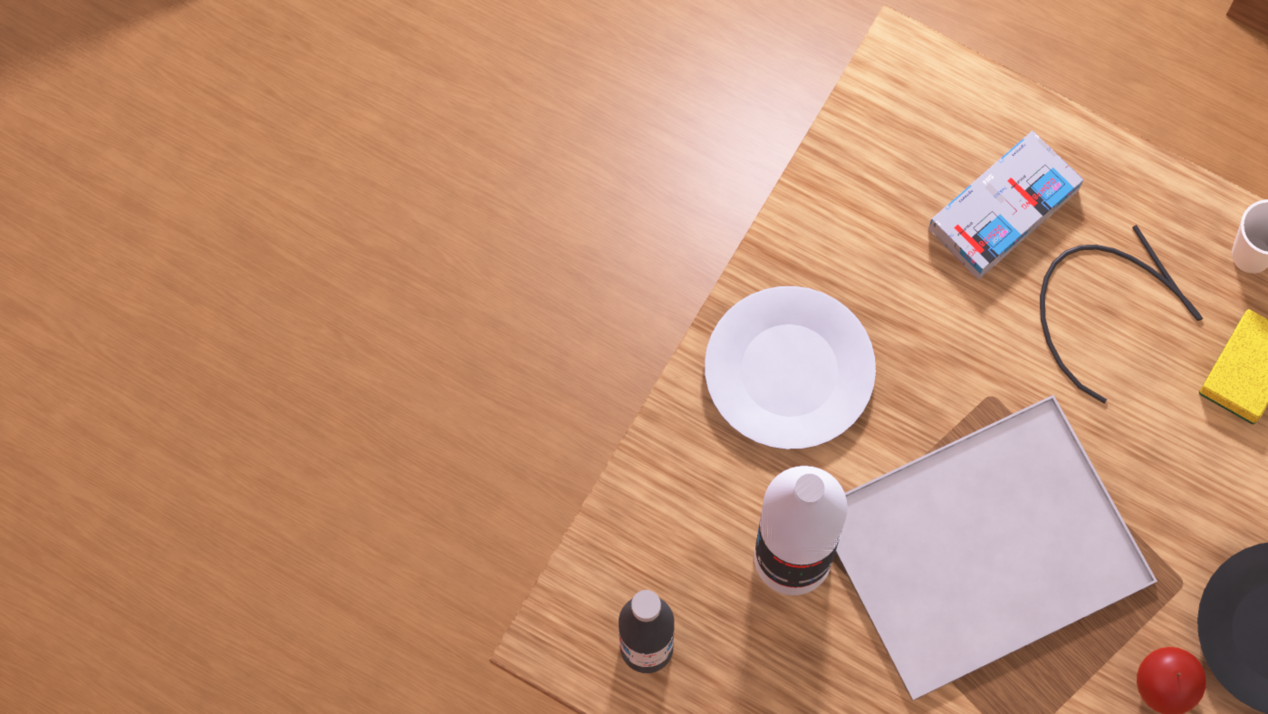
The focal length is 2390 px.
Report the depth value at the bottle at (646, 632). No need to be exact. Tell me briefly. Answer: About 2.5 m.
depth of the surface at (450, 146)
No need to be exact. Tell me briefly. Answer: It's about 3.9 m away.
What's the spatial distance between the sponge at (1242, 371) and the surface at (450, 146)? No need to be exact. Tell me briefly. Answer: approx 1.6 m
